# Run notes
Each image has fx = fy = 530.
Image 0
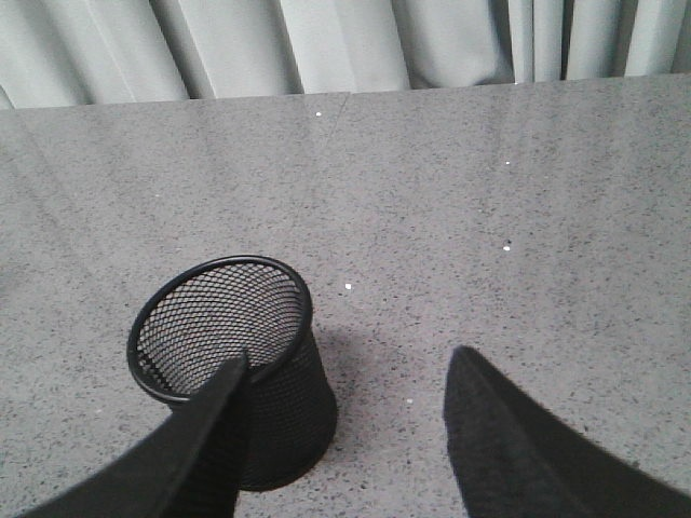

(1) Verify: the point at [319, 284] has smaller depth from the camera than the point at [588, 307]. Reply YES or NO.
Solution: NO
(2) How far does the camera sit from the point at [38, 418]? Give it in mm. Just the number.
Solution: 349
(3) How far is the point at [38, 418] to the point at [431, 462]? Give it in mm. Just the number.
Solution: 256
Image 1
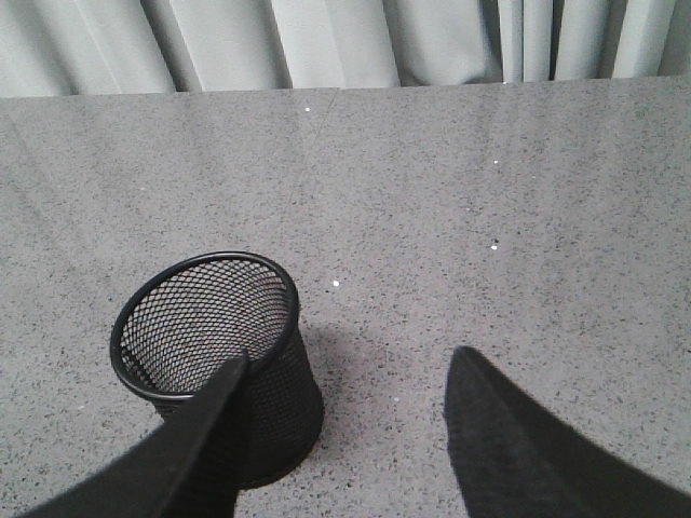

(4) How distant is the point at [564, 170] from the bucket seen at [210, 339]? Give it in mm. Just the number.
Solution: 319
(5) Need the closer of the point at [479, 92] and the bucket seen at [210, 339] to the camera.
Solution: bucket seen at [210, 339]
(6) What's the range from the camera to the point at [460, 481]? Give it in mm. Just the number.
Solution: 107
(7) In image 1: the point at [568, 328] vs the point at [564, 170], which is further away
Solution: point at [564, 170]
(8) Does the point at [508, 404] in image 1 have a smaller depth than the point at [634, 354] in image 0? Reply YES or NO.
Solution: YES
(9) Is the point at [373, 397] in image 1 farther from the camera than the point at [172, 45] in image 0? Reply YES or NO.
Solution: NO
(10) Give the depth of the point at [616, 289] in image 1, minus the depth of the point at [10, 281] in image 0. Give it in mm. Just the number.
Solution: -113
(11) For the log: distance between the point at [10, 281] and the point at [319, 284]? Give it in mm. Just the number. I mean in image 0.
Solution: 279
